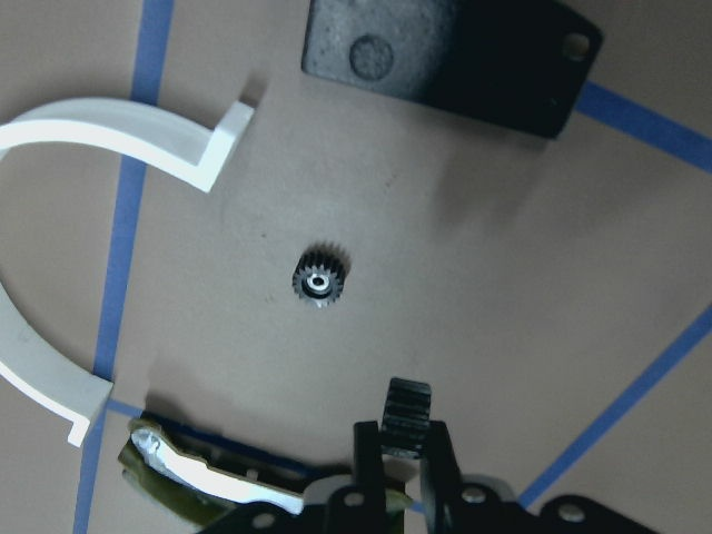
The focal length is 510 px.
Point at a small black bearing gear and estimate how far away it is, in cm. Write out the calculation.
Pixel: (408, 402)
Opposite edges: (398, 458), (413, 380)
Apparent size = √((413 − 398)² + (458 − 380)²) = 79 px
True size ≈ 2.2 cm
Depth = focal length × true size ÷ apparent size = 510 × 2.2 ÷ 79 = 14.2 cm
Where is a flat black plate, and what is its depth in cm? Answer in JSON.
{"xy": [446, 57], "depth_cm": 15.4}
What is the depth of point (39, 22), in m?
0.169
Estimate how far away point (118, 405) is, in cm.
27.1
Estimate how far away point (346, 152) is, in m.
0.184
